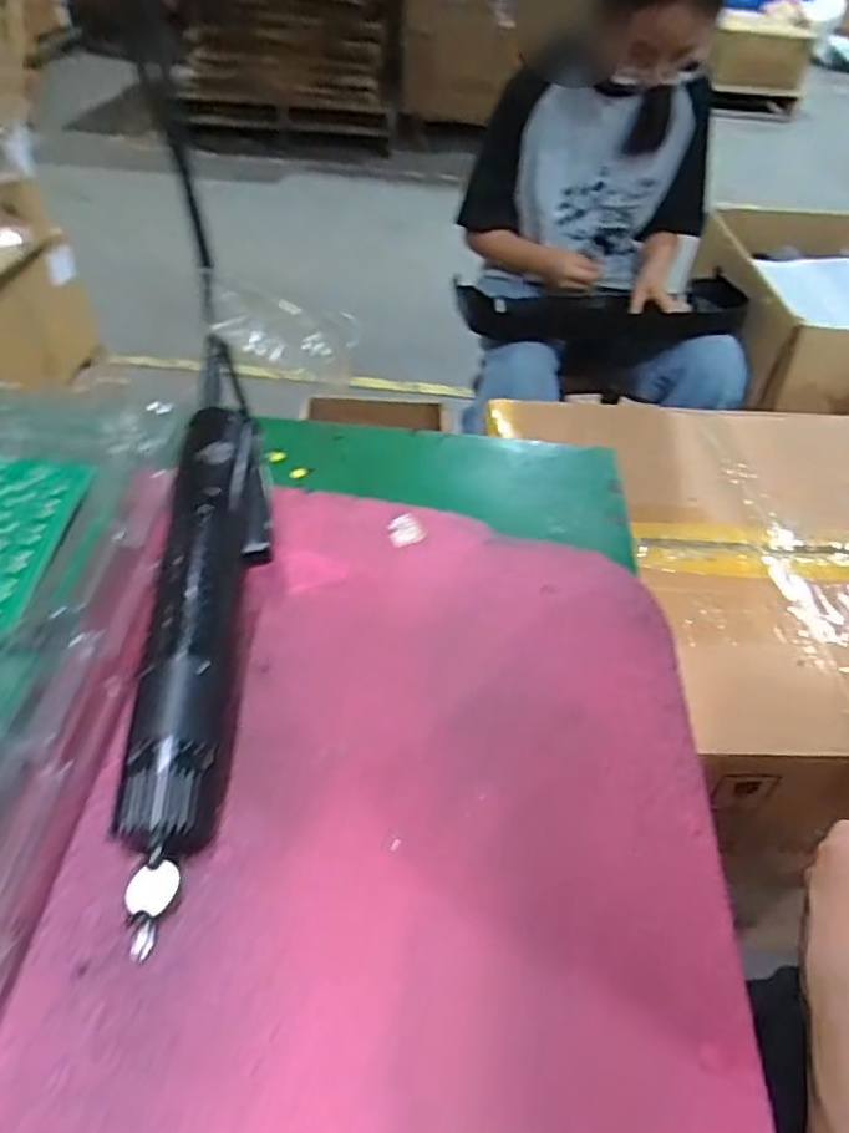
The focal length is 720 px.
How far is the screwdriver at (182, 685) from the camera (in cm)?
29.5
